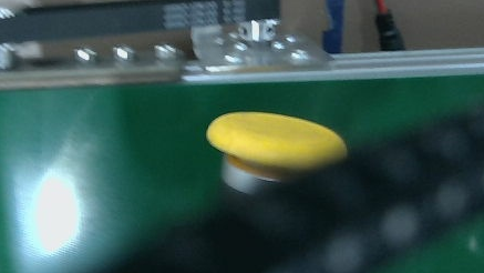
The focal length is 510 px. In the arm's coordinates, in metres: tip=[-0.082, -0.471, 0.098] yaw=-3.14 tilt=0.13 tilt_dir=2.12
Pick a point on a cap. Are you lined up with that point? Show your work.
Cap: at (277, 140)
Going straight down, the gripper lands at: (224, 136)
Error right in the image: about 0.008 m
Error up in the image: about 0.034 m
Image right, in the arm's axes = (cos(yaw), sin(yaw)) = (cos(-3.14), sin(-3.14)) = (-1.000, -0.002)
Image up, in the arm's axes = (-sin(yaw), cos(yaw)) = (0.002, -1.000)
Move = error right * image right + error up * image up = 0.008 * (-1.000, -0.002) + 0.034 * (0.002, -1.000) = (-0.008, -0.034) m
New position = tip + move = (-0.082, -0.471) + (-0.008, -0.034) = (-0.090, -0.505) m
Distance to move = sqrt((-0.008)^2 + (-0.034)^2) = 0.035 m
Lined up (within 0.02 m)? 0.035 >= 0.02, so no
